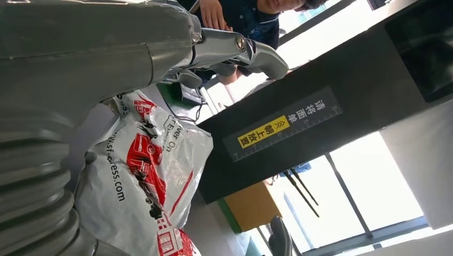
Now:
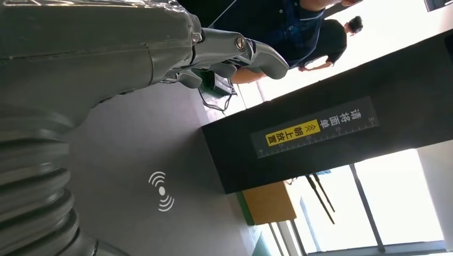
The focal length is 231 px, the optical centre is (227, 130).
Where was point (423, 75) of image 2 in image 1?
[374, 61]
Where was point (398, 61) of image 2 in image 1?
[350, 50]
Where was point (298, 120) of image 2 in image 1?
[267, 119]
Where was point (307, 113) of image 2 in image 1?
[275, 110]
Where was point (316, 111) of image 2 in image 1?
[283, 107]
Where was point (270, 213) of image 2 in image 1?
[256, 216]
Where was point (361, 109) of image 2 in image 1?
[324, 99]
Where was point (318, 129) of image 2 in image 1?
[287, 124]
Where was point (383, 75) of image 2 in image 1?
[339, 65]
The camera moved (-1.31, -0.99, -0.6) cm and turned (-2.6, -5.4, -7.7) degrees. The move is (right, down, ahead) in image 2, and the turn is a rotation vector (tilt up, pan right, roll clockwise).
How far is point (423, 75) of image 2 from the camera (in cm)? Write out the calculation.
Match in image 1: (374, 61)
Lens distortion: small
With the camera's turn undone = (374, 61) rotated by (2.6, 5.4, 7.7) degrees = (419, 68)
Disparity in y = 68 - 75 = -7 px, too small to triangulate
Estimated depth ≈ 35.0 cm
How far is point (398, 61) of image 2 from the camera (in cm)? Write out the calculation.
Match in image 1: (350, 50)
Lens distortion: small
With the camera's turn undone = (350, 50) rotated by (2.6, 5.4, 7.7) degrees = (393, 53)
Disparity in y = 53 - 61 = -8 px, too small to triangulate
Estimated depth ≈ 36.1 cm
